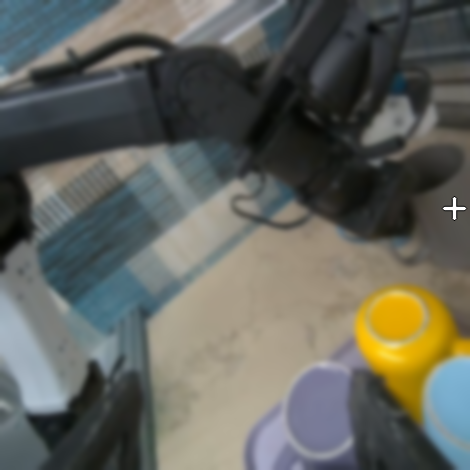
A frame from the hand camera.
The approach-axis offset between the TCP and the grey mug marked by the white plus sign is 8.8 inches.
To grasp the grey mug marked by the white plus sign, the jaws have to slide right.
